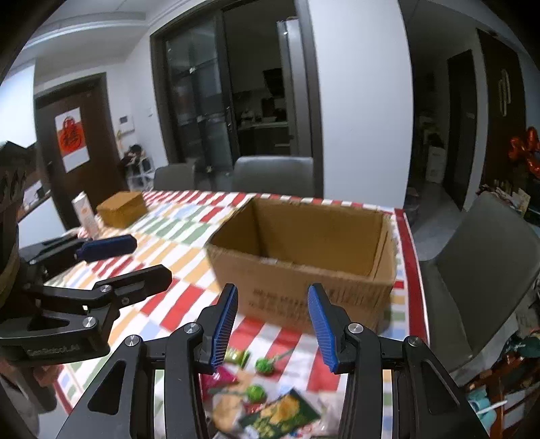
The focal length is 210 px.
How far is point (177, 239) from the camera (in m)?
0.565
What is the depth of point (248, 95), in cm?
329.3
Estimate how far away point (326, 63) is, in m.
0.941
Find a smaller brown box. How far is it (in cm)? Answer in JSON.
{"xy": [122, 209], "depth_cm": 64.9}
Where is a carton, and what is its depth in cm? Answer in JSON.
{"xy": [274, 247], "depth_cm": 41.0}
